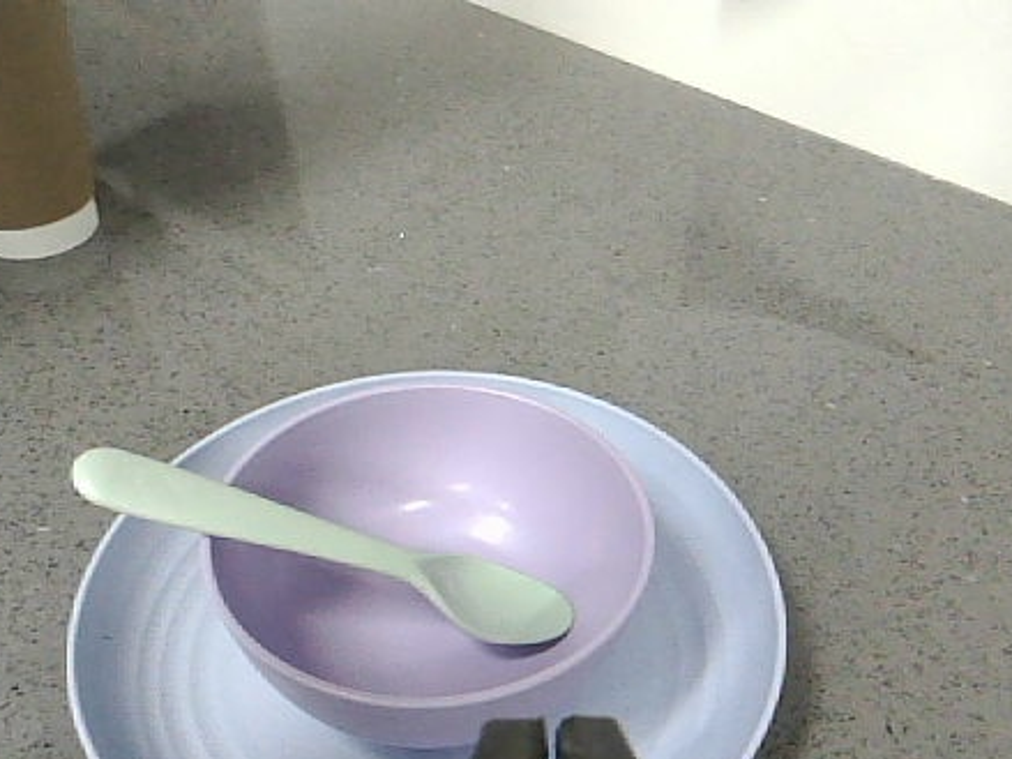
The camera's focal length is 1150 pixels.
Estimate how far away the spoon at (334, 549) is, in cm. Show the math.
Physical span ~ 15.8 cm
Edges: (73, 463), (568, 627)
Apparent span = sqrt((568 - 73)**2 + (627 - 463)**2) = 521 px
Distance = focal length * physical span / apparent span = 1150 * 15.8 / 521 = 34.9 cm
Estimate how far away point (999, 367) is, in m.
0.52
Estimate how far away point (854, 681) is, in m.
0.39
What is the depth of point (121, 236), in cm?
57.0
